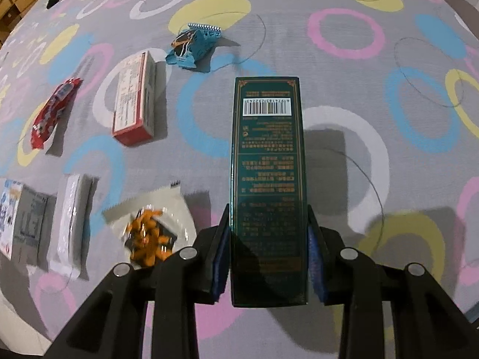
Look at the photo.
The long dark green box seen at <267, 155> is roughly 37mm across.
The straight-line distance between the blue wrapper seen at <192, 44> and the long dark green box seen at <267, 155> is 156mm.
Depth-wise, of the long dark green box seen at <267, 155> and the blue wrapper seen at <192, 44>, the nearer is the long dark green box.
